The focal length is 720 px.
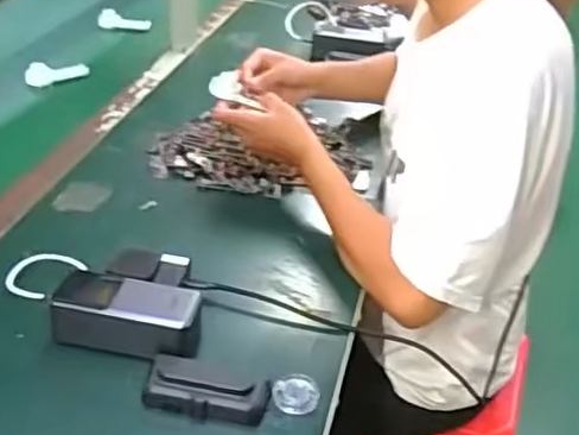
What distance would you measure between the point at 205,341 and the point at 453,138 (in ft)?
1.096

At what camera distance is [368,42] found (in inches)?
51.19

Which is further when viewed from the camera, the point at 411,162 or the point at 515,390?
the point at 515,390

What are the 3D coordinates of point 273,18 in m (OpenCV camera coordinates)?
(-0.030, -0.382, 1.408)

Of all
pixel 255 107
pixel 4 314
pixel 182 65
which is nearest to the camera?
pixel 4 314

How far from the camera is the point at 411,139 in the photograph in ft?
2.694

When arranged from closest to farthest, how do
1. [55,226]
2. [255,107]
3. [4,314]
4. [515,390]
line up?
1. [4,314]
2. [55,226]
3. [255,107]
4. [515,390]

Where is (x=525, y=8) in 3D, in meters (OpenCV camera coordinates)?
(0.234, -0.207, 0.717)

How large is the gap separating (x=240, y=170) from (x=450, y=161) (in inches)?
11.31

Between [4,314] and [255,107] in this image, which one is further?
[255,107]

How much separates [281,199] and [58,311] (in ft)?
1.156

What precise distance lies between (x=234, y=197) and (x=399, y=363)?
29.0cm

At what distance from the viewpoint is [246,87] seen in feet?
3.060

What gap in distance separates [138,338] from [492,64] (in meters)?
0.439

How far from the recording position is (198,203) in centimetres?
88.7

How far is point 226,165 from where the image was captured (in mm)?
937

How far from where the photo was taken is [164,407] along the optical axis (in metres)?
0.609

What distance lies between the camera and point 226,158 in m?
0.945

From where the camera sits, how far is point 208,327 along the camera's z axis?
2.295 ft

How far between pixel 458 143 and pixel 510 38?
0.383 ft

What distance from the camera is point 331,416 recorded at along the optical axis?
636 millimetres

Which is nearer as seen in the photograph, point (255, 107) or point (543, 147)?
point (543, 147)

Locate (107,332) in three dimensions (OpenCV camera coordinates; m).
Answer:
(-0.163, 0.103, 0.655)
